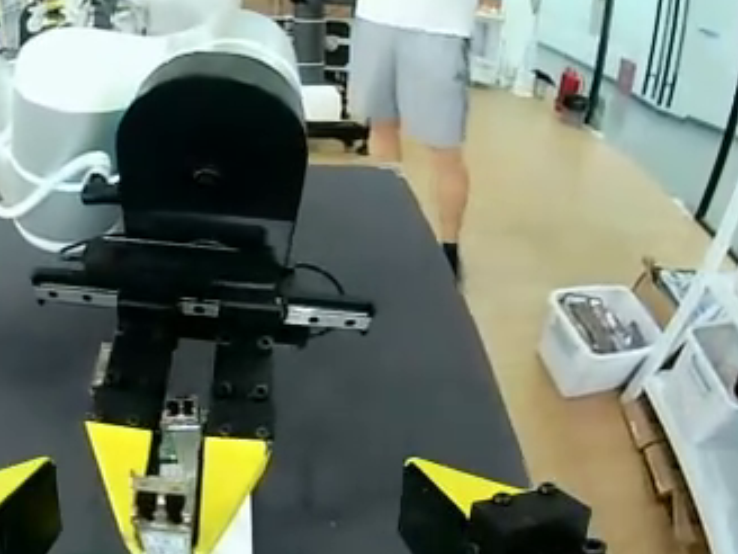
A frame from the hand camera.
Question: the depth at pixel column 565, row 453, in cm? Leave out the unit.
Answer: 123.7

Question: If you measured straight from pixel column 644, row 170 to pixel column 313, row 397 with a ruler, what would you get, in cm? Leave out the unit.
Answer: 355.8

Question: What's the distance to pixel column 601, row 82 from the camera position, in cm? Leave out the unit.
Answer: 347.4

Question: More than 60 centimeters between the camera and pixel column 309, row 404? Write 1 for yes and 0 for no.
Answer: 0

